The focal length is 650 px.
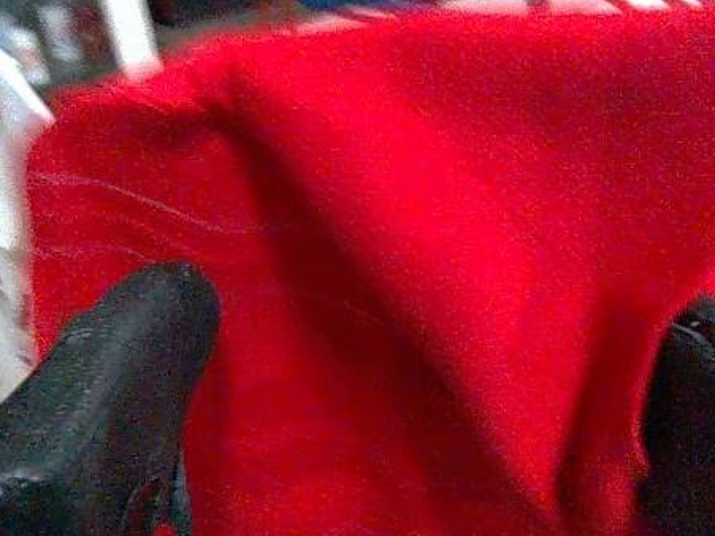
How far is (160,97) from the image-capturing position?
0.095m

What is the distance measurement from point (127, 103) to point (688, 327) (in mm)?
83

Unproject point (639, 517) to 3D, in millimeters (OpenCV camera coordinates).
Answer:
(35, 31, 81)

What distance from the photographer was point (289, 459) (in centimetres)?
11.5

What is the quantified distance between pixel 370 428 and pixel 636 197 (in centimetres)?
5.8

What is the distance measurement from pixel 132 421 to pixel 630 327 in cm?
5.7

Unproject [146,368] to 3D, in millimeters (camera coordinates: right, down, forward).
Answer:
(-24, 11, 74)

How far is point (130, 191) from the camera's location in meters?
0.103

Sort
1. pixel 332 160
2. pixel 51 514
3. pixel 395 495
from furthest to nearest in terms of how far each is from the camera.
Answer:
pixel 395 495 > pixel 332 160 > pixel 51 514

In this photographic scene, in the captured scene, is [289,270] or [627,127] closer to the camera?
[627,127]

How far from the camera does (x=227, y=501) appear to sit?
4.56 inches

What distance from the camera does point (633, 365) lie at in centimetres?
7.6

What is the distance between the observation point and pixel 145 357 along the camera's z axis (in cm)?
7.4

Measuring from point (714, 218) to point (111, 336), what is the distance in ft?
0.222

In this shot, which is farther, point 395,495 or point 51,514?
point 395,495

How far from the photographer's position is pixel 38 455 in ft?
0.188

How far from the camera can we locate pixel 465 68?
7.7 cm

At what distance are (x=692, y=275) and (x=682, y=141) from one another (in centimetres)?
1.5

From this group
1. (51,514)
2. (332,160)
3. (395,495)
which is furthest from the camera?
(395,495)

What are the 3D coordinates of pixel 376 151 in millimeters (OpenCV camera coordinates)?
(2, -14, 79)

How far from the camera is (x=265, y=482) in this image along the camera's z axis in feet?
0.380

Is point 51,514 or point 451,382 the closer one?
point 51,514

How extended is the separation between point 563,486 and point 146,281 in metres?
0.061
